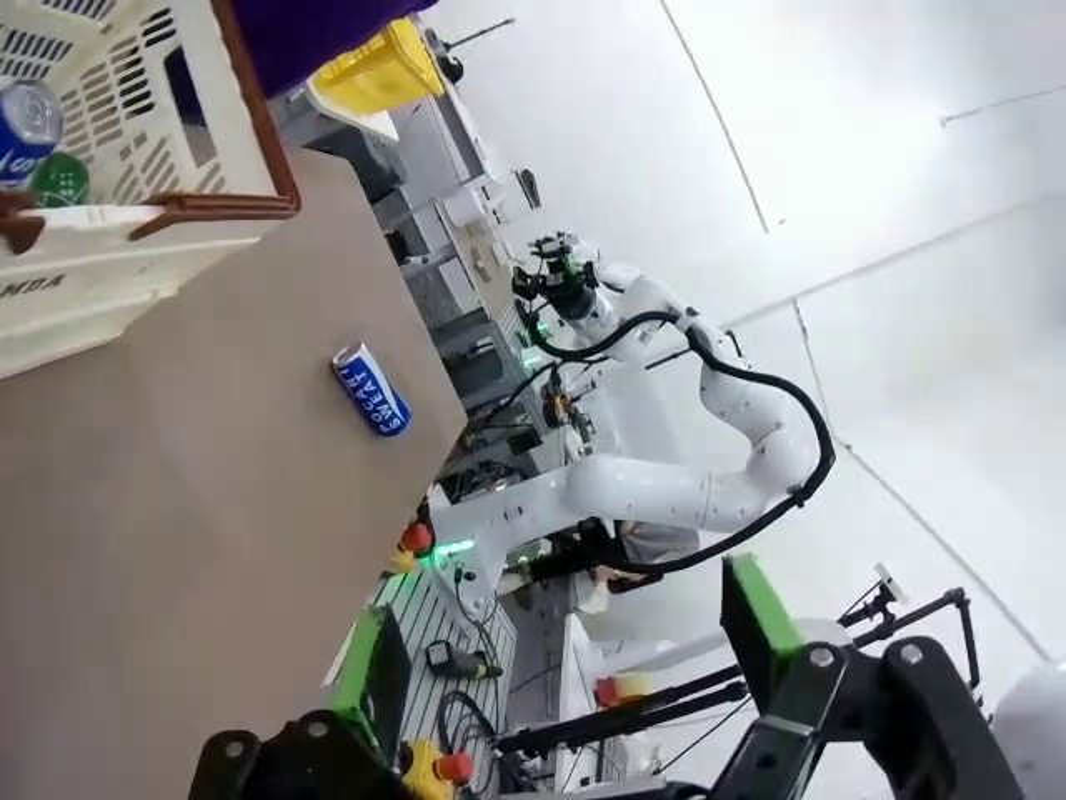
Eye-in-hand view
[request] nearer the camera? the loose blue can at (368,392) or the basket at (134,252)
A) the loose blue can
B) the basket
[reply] B
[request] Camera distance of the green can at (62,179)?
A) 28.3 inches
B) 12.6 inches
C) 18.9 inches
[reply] B
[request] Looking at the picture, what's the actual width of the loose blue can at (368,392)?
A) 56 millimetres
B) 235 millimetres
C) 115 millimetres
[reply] A
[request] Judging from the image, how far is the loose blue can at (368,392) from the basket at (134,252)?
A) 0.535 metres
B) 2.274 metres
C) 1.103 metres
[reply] A
